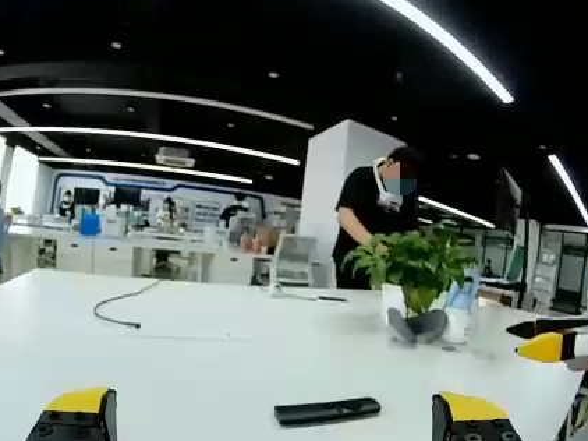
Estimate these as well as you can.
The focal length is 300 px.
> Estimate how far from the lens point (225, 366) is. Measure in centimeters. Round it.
The z-distance from the camera to point (225, 366) is 45 centimeters.
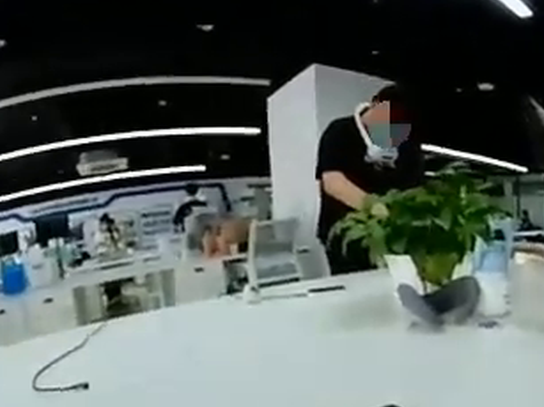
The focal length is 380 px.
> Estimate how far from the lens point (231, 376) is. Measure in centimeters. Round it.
The z-distance from the camera to point (231, 376) is 52 centimeters.
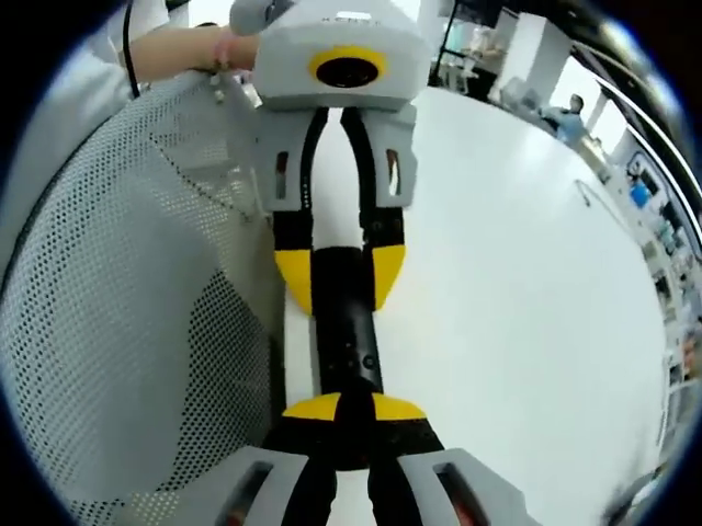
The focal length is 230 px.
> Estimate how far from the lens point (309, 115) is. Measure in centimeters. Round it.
The z-distance from the camera to point (309, 115) is 10 centimeters.
